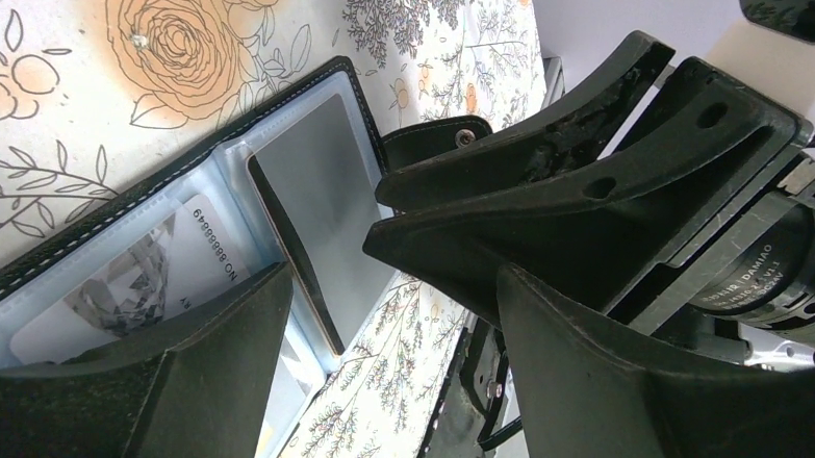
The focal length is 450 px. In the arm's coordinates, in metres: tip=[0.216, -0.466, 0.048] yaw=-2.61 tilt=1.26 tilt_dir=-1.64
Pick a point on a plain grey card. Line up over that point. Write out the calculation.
Plain grey card: at (311, 163)
Going straight down, the gripper lands at: (325, 265)
Error right in the picture ≈ -0.009 m
Error up in the picture ≈ 0.036 m
Picture right, in the arm's axes = (cos(yaw), sin(yaw)) = (cos(-2.61), sin(-2.61)) = (-0.862, -0.507)
Picture up, in the arm's axes = (-sin(yaw), cos(yaw)) = (0.507, -0.862)
Move = error right × picture right + error up × picture up = -0.009 × (-0.862, -0.507) + 0.036 × (0.507, -0.862) = (0.026, -0.026) m
Target = tip + move = (0.216, -0.466) + (0.026, -0.026) = (0.242, -0.492) m
Distance to move = √(0.026² + (-0.026)²) = 0.037 m
Lined up to begin with (within 0.02 m)? 0.037 ≥ 0.02, so no
